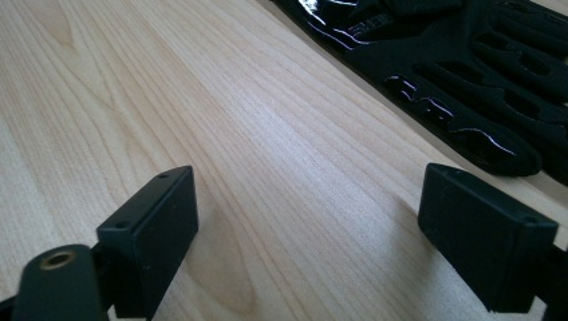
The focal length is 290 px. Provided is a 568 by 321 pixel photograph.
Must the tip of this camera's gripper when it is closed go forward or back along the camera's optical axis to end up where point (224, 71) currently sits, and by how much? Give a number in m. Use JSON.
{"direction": "forward", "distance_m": 0.026}

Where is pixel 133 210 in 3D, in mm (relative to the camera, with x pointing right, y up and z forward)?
(-32, -11, 62)

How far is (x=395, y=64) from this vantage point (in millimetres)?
126

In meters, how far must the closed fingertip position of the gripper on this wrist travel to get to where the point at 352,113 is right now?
0.038

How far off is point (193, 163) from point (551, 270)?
0.351 feet

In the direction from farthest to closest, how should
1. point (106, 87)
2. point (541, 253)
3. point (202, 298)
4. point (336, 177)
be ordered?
point (106, 87) → point (336, 177) → point (202, 298) → point (541, 253)

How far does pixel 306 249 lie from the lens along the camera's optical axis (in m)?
0.099

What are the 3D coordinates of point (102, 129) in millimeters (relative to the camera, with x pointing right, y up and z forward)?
(-77, 13, 122)

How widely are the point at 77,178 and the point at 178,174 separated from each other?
0.199ft

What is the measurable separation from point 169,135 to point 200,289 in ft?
0.205

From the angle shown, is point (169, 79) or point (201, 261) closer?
point (201, 261)

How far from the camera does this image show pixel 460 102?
11.5 centimetres

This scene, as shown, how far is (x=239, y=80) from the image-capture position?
13.6 centimetres

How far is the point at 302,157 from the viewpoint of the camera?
4.60 inches

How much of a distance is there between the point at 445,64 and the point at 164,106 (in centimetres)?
12.3

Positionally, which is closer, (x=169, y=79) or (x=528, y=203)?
(x=528, y=203)

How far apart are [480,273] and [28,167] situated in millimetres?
154

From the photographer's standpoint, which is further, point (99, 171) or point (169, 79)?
point (169, 79)

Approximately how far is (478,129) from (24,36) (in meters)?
0.218

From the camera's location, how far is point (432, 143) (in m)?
0.119

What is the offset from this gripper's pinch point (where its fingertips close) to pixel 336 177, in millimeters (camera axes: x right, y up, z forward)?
(12, 0, 0)

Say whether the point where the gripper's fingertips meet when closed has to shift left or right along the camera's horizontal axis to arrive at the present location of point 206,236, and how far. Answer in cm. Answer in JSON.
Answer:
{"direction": "left", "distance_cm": 3.6}

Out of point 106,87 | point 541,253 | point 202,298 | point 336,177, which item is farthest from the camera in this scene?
point 106,87

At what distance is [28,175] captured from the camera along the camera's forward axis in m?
0.112

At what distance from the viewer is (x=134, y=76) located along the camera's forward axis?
13.7cm

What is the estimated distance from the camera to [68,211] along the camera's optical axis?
10.5 cm

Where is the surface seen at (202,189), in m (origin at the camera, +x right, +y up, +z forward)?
(-0.030, -0.011, 0.110)
